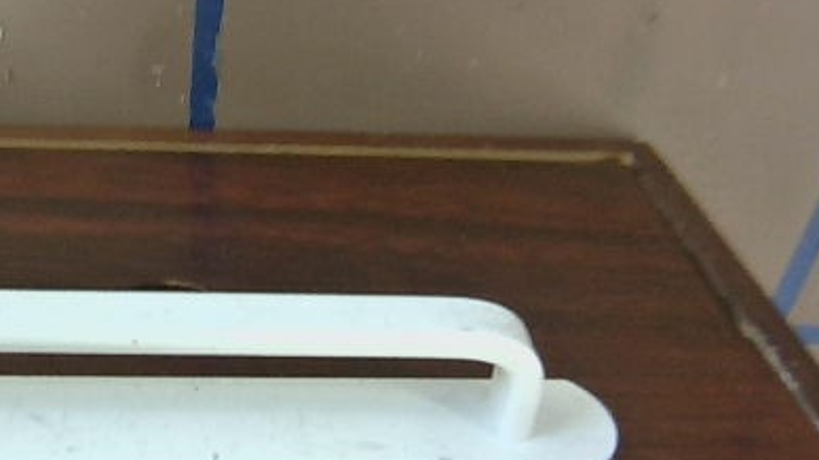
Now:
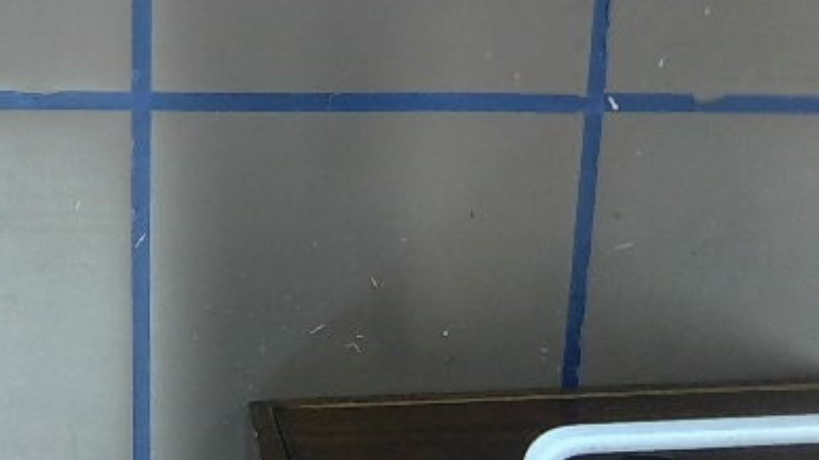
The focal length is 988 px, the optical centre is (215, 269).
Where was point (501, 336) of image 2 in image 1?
[88, 44]
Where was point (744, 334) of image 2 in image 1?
[483, 64]
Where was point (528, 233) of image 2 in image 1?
out of view
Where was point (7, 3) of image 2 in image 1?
out of view
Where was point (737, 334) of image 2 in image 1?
[473, 63]
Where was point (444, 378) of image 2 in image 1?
[5, 103]
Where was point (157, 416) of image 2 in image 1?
out of view
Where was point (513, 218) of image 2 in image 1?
out of view
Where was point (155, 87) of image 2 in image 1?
out of view
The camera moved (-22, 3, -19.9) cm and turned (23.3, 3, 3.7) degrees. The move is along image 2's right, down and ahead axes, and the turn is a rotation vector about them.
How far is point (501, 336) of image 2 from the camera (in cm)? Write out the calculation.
Match in image 1: (88, 44)
Lens distortion: small
With the camera's turn undone = (88, 44) rotated by (-23.3, -3, -3.7) degrees = (34, 462)
Disparity in x = 34 - 501 = -467 px
Pixels from centre = 34 - 215 = -181 px
Depth = (focal length · move right - pixels from centre · move ahead) / disparity = (988 · (-22) - (-181) · (-19.9)) / (-467) = (-21736 - 3601.9) / (-467) = -25337.9 / (-467) = 54.3 cm
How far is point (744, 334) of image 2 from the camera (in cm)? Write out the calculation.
Match in image 1: (483, 64)
Lens distortion: small
With the camera's turn undone = (483, 64) rotated by (-23.3, -3, -3.7) degrees = (426, 456)
Disparity in x = 426 - 744 = -318 px
Pixels from centre = 426 - 215 = 211 px
Depth = (focal length · move right - pixels from centre · move ahead) / disparity = (988 · (-22) - 211 · (-19.9)) / (-318) = (-21736 - (-4198.9)) / (-318) = -17537.1 / (-318) = 55.1 cm
